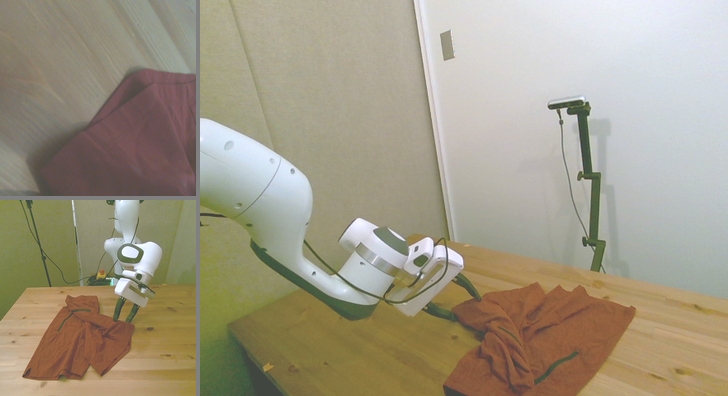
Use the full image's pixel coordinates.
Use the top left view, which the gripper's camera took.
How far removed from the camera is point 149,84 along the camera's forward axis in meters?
0.225

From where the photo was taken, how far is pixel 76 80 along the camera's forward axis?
0.548 ft

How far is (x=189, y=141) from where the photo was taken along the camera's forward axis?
0.265 meters

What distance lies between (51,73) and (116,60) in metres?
0.068

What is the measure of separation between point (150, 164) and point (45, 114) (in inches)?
4.18

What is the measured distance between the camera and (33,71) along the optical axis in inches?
5.66

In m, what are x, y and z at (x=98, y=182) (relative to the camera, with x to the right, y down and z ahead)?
(0.000, 0.055, 0.162)

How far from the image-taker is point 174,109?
252 mm

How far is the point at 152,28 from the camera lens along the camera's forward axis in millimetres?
253

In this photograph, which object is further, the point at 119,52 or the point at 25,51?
the point at 119,52

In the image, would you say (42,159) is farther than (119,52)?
No

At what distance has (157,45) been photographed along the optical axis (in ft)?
0.831

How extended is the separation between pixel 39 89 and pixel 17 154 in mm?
40

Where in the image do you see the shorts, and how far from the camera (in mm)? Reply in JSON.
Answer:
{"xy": [144, 139], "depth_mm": 207}

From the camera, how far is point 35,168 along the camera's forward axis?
13.3 centimetres

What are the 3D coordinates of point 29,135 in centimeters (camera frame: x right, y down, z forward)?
(-3.8, 2.1, 13.4)

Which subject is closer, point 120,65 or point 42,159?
point 42,159

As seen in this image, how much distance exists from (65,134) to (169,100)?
5.24 inches
